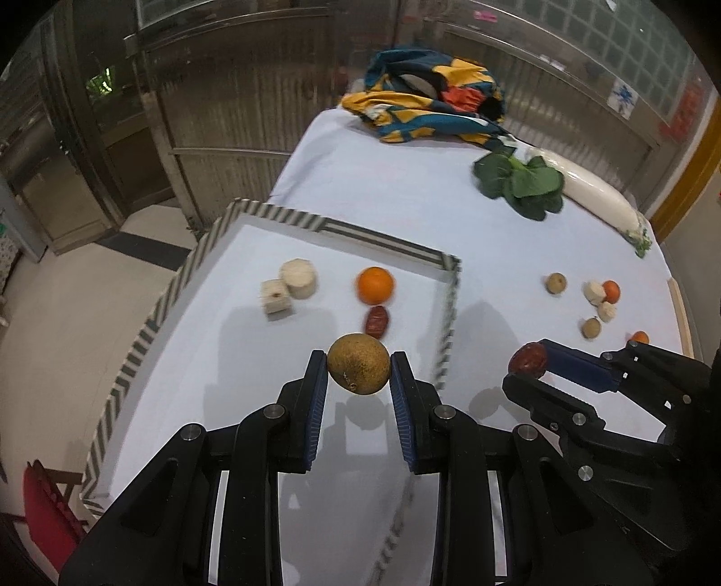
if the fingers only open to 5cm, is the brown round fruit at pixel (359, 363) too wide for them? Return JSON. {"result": false}
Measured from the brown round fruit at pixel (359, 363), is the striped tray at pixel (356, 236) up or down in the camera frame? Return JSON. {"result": "up"}
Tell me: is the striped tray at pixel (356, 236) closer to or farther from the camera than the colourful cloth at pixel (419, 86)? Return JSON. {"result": "closer"}
